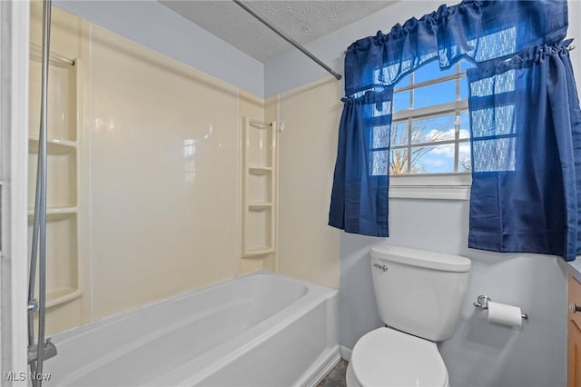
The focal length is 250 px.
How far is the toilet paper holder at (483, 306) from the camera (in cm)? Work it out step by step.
Edges: (476, 300), (528, 318)
Physical size ≈ 26.6 cm
Size in the image = √((528 − 476)² + (318 − 300)²) = 55 px
Distance = focal length × physical size ÷ size in the image = 250 × 26.6 ÷ 55 = 120.9 cm
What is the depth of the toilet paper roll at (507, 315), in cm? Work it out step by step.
Edges: (487, 311), (523, 318)
Physical size ≈ 16.4 cm
Size in the image = √((523 − 487)² + (318 − 311)²) = 37 px
Distance = focal length × physical size ÷ size in the image = 250 × 16.4 ÷ 37 = 110.8 cm
